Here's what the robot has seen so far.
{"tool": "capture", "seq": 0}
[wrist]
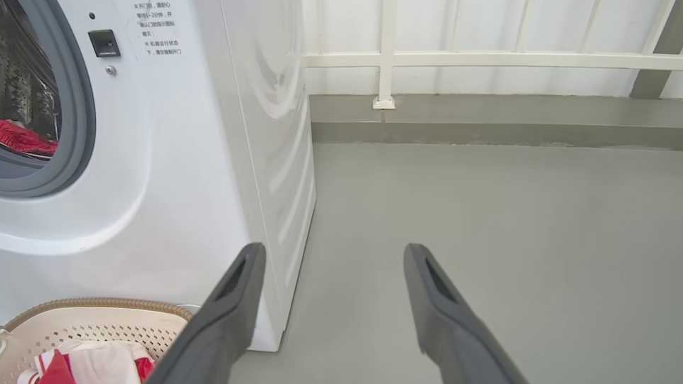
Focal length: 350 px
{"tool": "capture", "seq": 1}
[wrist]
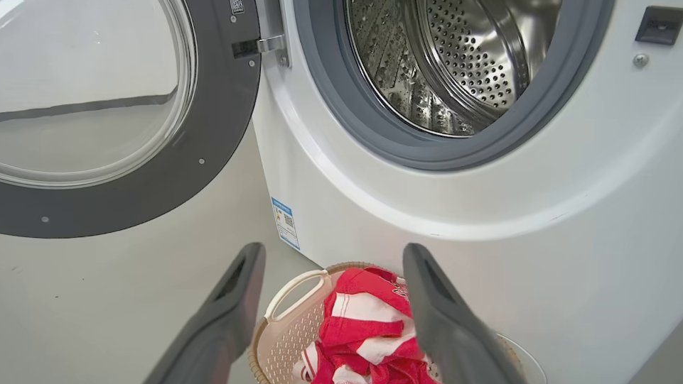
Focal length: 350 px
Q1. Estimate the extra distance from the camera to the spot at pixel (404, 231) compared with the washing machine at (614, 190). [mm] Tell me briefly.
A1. Roughly 185 millimetres farther from the camera.

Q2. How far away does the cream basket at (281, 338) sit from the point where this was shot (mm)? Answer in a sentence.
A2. I'd estimate 469 millimetres.

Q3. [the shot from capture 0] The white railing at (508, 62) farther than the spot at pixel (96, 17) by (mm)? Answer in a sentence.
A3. My estimate is 896 millimetres.

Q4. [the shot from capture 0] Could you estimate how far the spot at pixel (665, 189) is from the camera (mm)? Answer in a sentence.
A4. The depth is 939 millimetres.

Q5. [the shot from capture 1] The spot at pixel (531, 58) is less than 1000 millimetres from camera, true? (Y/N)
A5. Y

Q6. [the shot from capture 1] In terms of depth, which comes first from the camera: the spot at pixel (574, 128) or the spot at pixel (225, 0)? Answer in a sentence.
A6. The spot at pixel (574, 128) is nearer the lens.

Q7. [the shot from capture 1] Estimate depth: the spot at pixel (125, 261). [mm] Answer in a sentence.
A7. It's roughly 792 millimetres from the lens.

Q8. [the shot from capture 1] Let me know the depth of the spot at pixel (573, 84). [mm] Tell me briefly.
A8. Roughly 286 millimetres from the viewpoint.

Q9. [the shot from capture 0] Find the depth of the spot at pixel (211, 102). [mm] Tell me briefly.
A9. About 309 millimetres from the camera.

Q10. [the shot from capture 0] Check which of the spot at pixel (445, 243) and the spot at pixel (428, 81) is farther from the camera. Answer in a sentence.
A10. It's the spot at pixel (428, 81).

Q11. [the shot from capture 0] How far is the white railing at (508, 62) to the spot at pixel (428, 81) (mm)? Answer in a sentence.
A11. The distance is about 286 millimetres.

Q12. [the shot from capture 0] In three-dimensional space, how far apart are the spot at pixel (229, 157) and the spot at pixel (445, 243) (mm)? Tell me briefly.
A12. Straight line: 581 millimetres.

